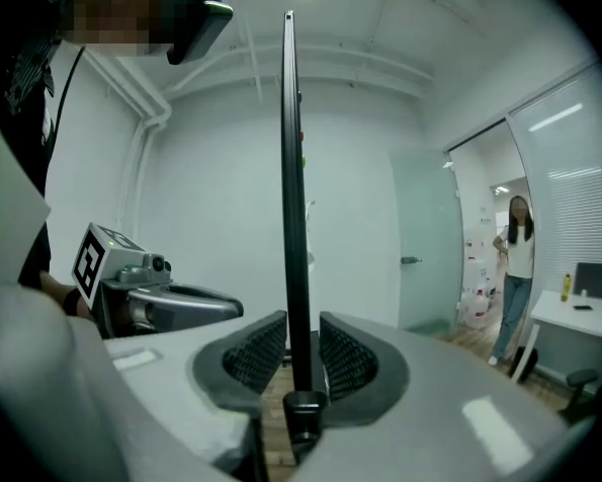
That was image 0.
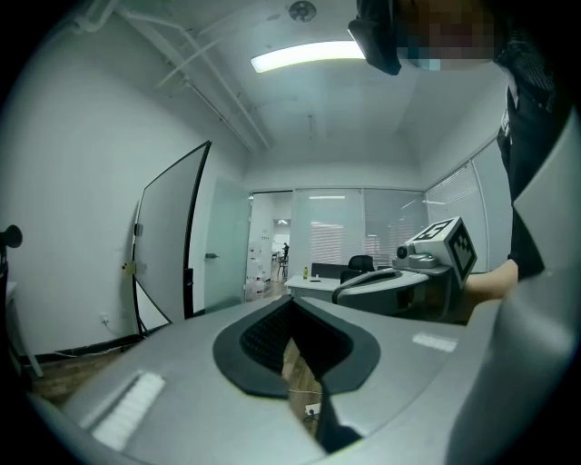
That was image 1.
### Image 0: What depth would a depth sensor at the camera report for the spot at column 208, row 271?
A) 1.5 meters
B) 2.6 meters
A

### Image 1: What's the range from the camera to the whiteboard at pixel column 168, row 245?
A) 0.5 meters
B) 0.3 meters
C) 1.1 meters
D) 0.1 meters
A

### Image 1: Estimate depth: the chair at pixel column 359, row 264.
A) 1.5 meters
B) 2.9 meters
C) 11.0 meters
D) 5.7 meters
A

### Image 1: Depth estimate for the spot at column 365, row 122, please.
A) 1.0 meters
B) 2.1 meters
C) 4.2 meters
B

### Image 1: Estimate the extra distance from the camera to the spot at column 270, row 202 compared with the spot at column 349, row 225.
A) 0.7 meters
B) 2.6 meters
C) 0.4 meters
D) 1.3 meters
A

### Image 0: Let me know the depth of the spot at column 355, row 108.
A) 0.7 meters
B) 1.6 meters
B

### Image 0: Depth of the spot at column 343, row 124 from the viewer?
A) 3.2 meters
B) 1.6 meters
B

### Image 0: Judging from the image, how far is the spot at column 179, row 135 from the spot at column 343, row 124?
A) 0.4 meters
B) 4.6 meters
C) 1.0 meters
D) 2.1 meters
D

